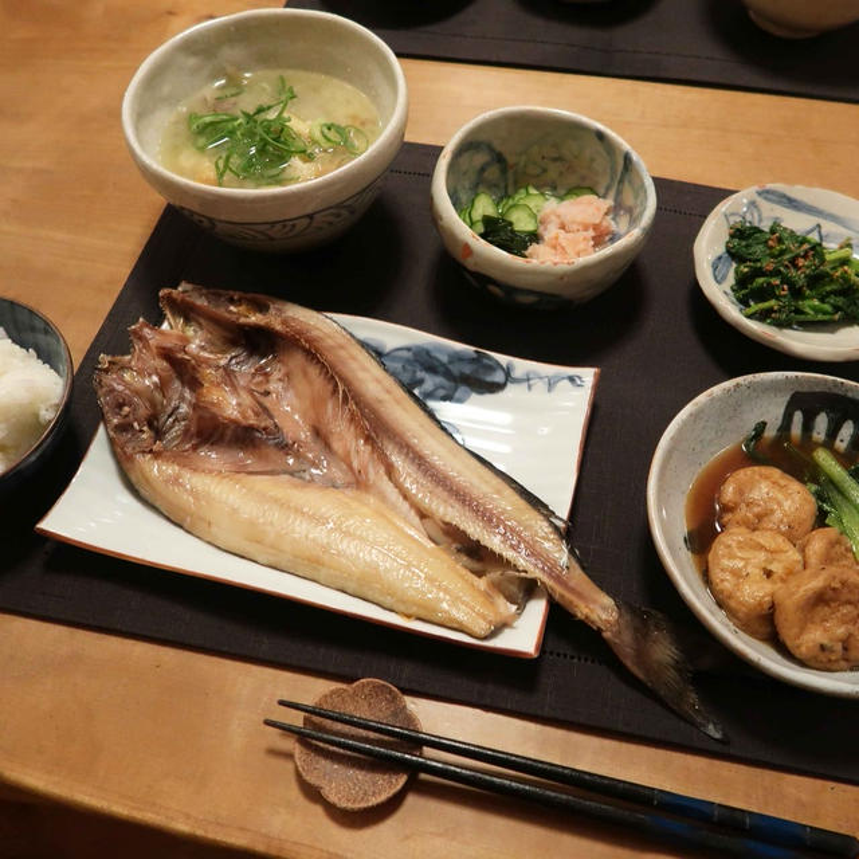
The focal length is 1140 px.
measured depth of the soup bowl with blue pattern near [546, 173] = 23 inches
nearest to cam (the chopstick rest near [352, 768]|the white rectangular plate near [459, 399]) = the chopstick rest
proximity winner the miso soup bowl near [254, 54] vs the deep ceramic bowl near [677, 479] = the deep ceramic bowl
